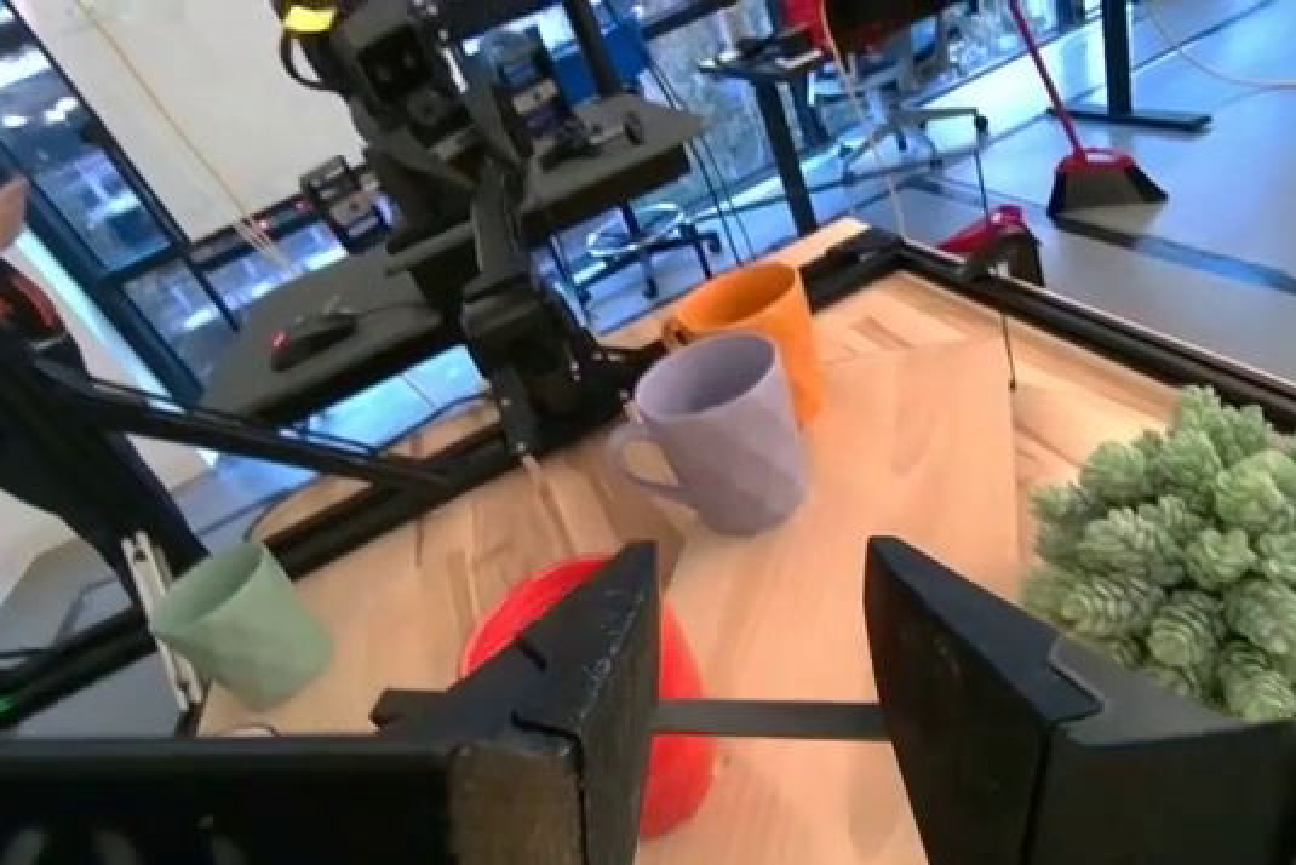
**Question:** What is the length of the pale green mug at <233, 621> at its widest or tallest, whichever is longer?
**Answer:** 12.0 cm

